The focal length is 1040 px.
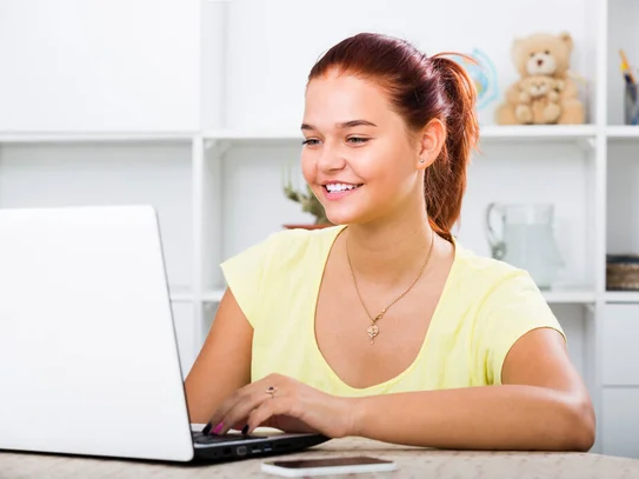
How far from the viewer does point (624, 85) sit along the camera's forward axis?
10.4 feet

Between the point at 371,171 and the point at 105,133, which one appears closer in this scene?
the point at 371,171

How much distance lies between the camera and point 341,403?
1222mm

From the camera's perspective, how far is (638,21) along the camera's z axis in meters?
3.16

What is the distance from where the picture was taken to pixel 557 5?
10.4 ft

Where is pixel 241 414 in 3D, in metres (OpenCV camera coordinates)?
(-0.09, 0.21, 1.22)

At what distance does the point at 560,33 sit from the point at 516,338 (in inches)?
71.9

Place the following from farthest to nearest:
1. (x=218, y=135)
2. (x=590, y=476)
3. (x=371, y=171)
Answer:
(x=218, y=135) → (x=371, y=171) → (x=590, y=476)

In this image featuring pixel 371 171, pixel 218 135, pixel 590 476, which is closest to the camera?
pixel 590 476

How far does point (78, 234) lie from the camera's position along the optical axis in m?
1.01

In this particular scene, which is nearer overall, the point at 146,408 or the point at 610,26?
the point at 146,408

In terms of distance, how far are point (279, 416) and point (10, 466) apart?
0.40 meters

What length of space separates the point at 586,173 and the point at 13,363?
7.93 feet

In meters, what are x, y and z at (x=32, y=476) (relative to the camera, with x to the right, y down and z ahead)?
(-0.27, 0.23, 0.99)

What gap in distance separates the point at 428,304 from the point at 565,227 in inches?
63.4

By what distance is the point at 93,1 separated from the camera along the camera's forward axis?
9.84 ft

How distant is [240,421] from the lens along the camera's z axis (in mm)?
1231

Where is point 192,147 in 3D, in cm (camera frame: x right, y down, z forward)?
(-39, -29, 323)

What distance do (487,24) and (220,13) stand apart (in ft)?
2.73

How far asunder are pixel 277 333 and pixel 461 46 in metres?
1.70

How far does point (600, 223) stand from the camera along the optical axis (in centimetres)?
288

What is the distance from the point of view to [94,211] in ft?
3.29

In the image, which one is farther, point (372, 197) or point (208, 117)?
point (208, 117)
